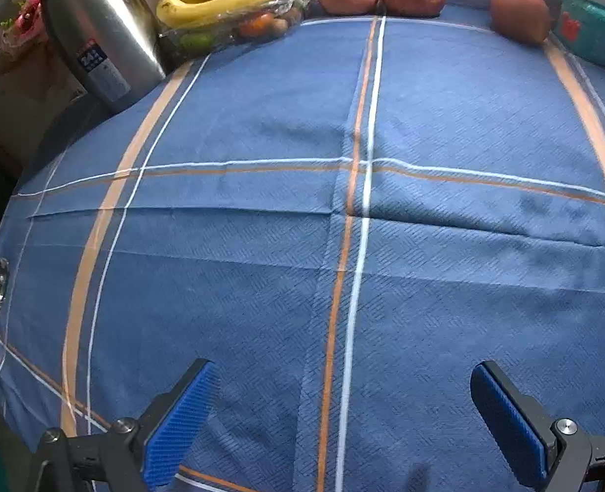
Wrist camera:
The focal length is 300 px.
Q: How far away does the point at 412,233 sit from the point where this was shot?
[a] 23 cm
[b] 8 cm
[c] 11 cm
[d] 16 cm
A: [d]
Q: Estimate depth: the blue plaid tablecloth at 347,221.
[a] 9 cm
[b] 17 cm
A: [b]
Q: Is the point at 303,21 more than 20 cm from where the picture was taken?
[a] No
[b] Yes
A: [b]
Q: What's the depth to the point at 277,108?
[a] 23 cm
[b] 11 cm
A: [a]
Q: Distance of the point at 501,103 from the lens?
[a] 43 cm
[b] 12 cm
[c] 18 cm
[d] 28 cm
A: [c]
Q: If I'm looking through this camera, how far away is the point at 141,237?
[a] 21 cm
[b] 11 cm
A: [a]
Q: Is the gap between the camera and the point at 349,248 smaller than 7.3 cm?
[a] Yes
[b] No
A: [b]
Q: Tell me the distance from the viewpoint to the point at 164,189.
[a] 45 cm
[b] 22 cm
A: [b]
